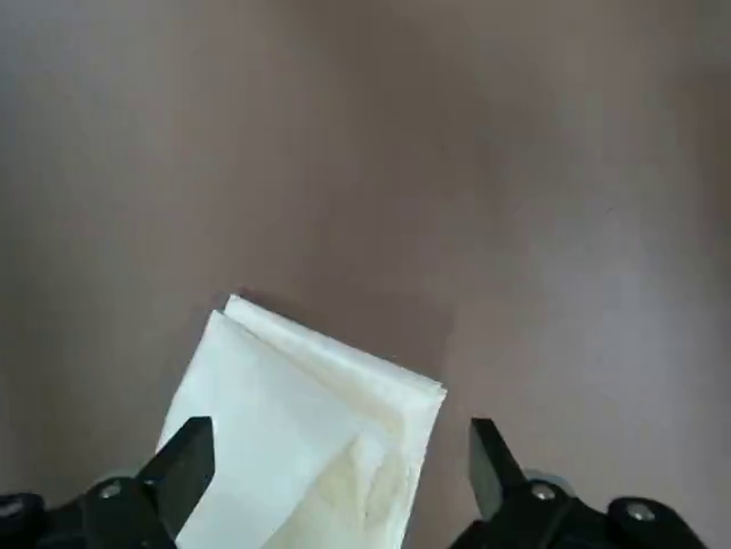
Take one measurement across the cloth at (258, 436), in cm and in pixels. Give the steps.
Real size ≈ 19.7 cm
Edge pixels: (169, 410), (417, 483)
Apparent size = sqrt((417 - 169)^2 + (483 - 410)^2) = 259 px
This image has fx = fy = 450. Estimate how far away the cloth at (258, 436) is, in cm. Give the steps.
Depth = focal length * real size / apparent size = 450 * 19.7 / 259 = 34.2 cm
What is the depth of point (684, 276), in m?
0.412
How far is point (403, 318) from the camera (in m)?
0.366
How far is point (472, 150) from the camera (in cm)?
37.6
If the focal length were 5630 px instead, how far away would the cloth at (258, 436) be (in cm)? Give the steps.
Depth = focal length * real size / apparent size = 5630 * 19.7 / 259 = 428.2 cm
